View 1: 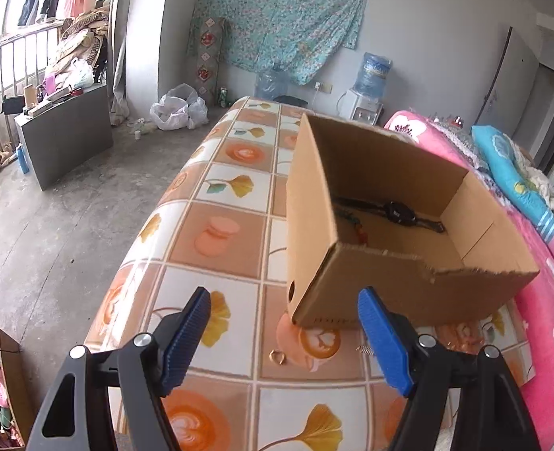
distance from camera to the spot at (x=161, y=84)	1356 mm.
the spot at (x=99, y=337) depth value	160 mm.
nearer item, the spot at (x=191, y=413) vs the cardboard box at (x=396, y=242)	The spot at (x=191, y=413).
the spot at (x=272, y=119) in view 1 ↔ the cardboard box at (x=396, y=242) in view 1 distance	401 mm.
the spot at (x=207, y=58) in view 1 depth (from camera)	1496 mm.
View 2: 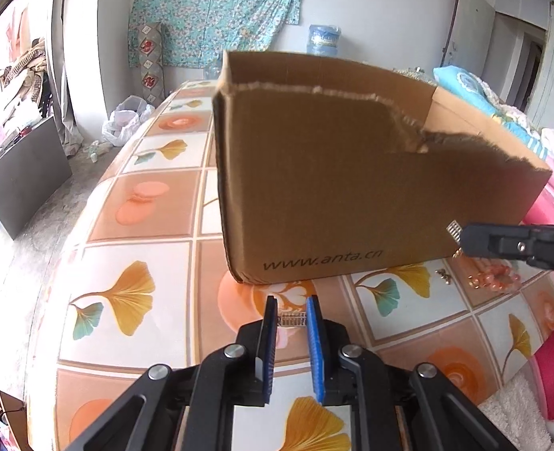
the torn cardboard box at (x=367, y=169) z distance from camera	95 mm.
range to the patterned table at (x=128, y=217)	182 mm.
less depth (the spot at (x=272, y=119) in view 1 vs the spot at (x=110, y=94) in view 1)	The spot at (x=272, y=119) in view 1.
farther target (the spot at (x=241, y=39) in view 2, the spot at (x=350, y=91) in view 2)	The spot at (x=241, y=39) in view 2.
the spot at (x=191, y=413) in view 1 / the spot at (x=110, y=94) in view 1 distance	1929 mm.
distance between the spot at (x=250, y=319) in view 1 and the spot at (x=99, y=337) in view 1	146 mm.
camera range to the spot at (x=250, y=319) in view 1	203 mm.
